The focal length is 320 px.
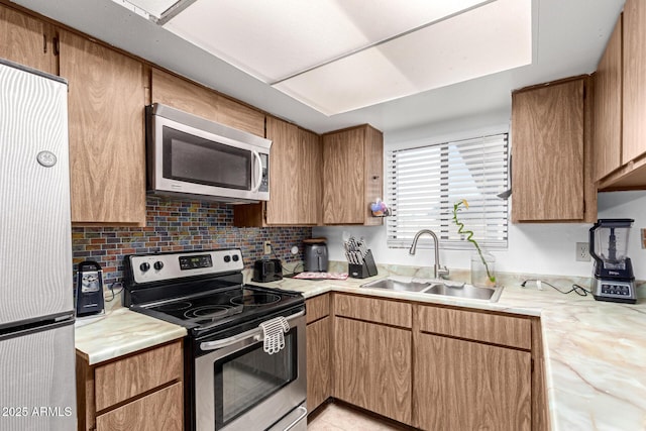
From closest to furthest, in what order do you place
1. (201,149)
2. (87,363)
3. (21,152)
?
(21,152)
(87,363)
(201,149)

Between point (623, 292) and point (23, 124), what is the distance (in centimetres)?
258

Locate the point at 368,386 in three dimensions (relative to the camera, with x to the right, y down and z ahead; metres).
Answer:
(0.30, 1.13, 2.14)

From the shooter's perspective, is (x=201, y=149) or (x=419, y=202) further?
(x=419, y=202)

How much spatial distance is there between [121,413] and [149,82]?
1.43 m

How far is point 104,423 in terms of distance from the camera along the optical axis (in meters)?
1.11

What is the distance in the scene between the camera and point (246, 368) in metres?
1.58

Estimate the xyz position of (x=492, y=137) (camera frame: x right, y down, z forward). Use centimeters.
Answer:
(121, -56, 231)

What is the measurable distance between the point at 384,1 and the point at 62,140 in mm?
1136

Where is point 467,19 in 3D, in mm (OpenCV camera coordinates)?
(570, -771, 1272)

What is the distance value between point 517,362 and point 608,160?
3.47 ft

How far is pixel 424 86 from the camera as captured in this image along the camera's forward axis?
187 centimetres

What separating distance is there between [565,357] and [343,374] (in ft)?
5.01

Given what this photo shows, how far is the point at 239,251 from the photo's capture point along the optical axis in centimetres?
229

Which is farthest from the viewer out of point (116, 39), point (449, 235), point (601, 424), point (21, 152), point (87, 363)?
point (449, 235)

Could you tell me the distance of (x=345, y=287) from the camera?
2.23m

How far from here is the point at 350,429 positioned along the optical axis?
2057 mm

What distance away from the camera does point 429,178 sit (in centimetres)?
256

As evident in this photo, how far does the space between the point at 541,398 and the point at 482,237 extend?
3.51 feet

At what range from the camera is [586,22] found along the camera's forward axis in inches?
49.6

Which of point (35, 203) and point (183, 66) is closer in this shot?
point (35, 203)

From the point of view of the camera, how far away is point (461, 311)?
5.98ft

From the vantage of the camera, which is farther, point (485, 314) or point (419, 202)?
point (419, 202)
